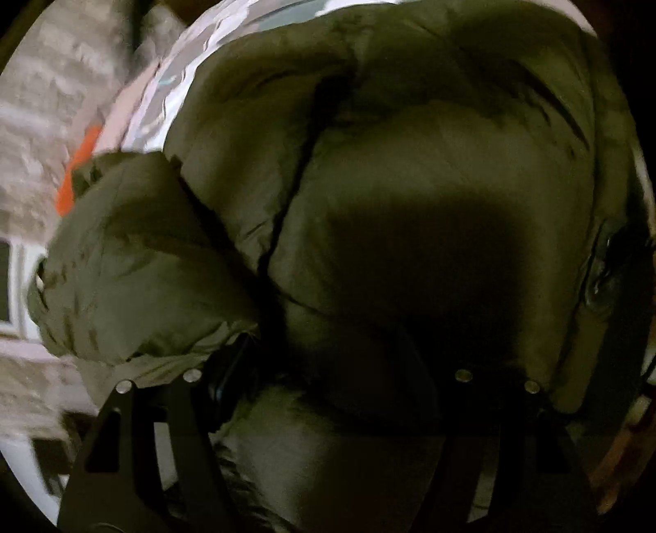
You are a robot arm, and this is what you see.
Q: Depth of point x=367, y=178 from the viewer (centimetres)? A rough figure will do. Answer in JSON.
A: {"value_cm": 11}
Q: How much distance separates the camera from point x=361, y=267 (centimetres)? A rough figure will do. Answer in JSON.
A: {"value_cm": 11}
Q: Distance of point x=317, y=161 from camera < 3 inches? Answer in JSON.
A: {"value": false}
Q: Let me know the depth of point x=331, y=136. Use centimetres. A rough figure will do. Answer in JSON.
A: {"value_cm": 14}
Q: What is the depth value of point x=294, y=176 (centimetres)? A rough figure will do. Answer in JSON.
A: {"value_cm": 14}
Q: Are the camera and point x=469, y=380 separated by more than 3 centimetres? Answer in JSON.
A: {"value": true}
